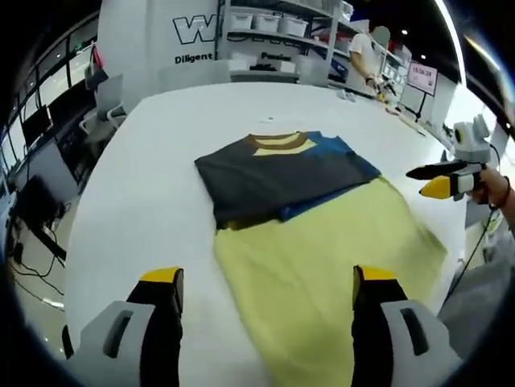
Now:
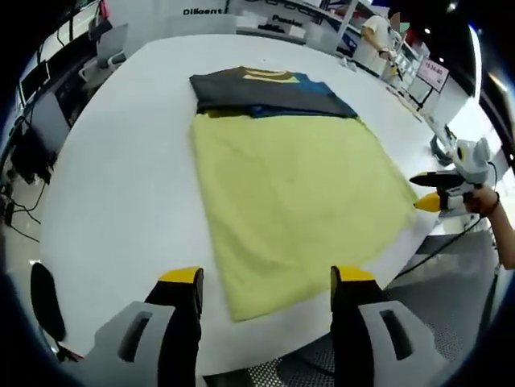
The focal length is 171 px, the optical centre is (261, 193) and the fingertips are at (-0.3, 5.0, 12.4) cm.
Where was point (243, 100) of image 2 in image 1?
[266, 202]
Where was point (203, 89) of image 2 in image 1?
[216, 182]
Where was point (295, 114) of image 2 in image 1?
[322, 202]
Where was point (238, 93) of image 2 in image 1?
[258, 189]
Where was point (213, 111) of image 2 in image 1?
[235, 222]
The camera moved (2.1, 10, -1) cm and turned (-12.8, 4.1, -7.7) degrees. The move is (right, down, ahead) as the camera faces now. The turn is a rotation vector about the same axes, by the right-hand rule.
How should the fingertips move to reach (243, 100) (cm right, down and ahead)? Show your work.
Same point in image 1: (266, 202)
Lens distortion: too large to triangulate
Depth by eye ≈ 23.1 cm
Right of the camera ≈ -2.8 cm
Down from the camera ≈ -14.1 cm
Offset = (right, down, depth) - fingertips = (-2.8, -14.1, 23.1) - (-0.3, 5.0, 12.4) = (-2.5, -19.1, 10.7) cm
Between the fingers? no
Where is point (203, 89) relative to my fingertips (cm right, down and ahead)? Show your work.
Same point in image 1: (216, 182)
Lens distortion: too large to triangulate
Depth by eye ≈ 23.7 cm
Right of the camera ≈ -9.7 cm
Down from the camera ≈ -17.5 cm
Offset = (right, down, depth) - fingertips = (-9.7, -17.5, 23.7) - (-0.3, 5.0, 12.4) = (-9.4, -22.5, 11.3) cm
Between the fingers? no
